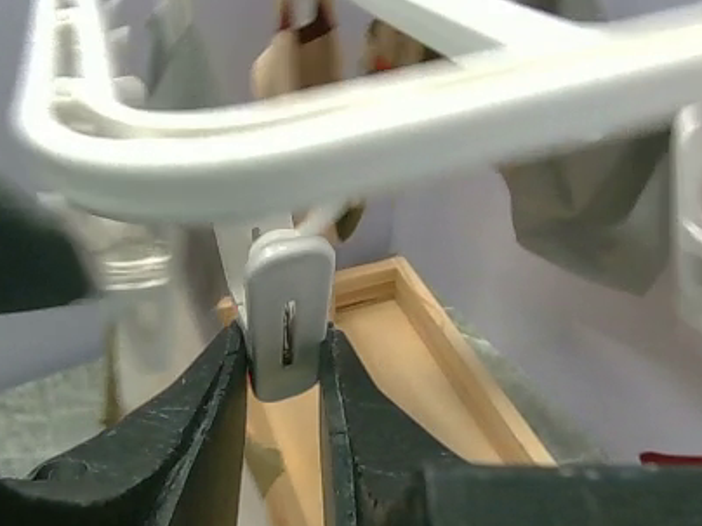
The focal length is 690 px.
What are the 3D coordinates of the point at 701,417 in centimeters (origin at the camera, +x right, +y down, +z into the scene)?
(27.0, 11.9, 54.2)

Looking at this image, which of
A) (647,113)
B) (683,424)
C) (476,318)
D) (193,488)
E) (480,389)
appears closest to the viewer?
(193,488)

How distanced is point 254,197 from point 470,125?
3.7 centimetres

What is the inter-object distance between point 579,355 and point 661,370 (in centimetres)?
8.9

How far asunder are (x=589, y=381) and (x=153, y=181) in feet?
1.98

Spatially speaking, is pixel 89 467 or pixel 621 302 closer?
pixel 89 467

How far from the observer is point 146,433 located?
0.09 metres

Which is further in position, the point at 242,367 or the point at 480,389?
the point at 480,389

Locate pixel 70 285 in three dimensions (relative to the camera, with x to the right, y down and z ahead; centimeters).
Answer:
(-5.8, 0.5, 13.7)

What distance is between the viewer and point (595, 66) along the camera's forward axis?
12.2cm

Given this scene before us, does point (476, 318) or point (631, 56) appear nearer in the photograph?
point (631, 56)

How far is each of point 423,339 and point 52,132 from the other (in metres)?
0.65

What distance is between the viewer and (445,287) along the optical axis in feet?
2.65

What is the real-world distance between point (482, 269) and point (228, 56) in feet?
1.12

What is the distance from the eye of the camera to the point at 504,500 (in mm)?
33

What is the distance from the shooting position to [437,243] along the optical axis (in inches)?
31.72

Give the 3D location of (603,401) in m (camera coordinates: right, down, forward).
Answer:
(0.227, 0.125, 0.630)

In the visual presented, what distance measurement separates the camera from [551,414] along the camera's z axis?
674 millimetres

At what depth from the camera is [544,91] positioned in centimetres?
11.7

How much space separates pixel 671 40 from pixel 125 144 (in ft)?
0.32

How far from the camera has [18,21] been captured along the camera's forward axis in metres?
0.53

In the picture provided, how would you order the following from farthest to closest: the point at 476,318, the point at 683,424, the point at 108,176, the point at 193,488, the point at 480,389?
the point at 476,318
the point at 480,389
the point at 683,424
the point at 108,176
the point at 193,488

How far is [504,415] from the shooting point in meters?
0.61
